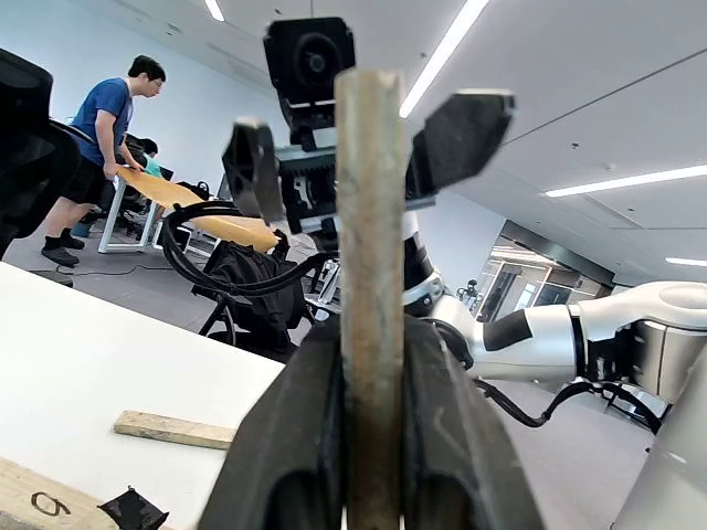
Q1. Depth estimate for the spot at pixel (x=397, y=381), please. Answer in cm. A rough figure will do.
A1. 7

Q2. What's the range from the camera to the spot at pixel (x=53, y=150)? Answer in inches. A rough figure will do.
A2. 35

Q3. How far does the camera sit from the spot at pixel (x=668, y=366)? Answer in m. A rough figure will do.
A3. 0.27

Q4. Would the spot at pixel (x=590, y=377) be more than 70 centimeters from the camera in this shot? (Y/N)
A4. N

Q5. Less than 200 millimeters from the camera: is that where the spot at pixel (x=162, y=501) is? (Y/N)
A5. N

